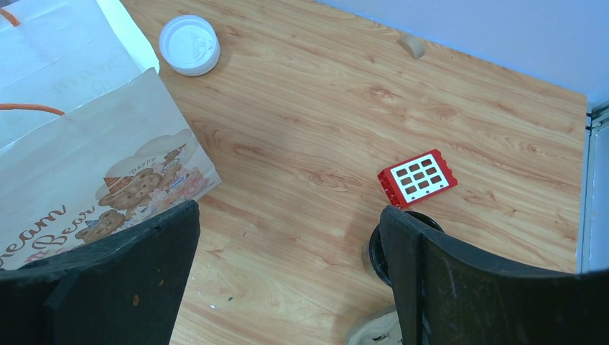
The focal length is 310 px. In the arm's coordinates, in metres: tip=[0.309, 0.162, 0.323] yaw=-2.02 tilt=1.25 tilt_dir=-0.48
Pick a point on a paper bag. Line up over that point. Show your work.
Paper bag: at (113, 163)
Spot straight below the gripper: (283, 262)
Error right in the picture ≈ -0.147 m
Error up in the picture ≈ 0.062 m
Picture right, in the arm's axes = (cos(yaw), sin(yaw)) = (cos(-2.02), sin(-2.02)) = (-0.434, -0.901)
Picture up, in the arm's axes = (-sin(yaw), cos(yaw)) = (0.901, -0.434)
Move = error right · picture right + error up · picture up = -0.147 · (-0.434, -0.901) + 0.062 · (0.901, -0.434) = (0.120, 0.106) m
Target = tip + move = (0.309, 0.162) + (0.120, 0.106) = (0.429, 0.268) m
Distance to move = √(0.120² + 0.106²) = 0.160 m
Lined up before moving (within 0.02 m)? 0.160 ≥ 0.02, so no
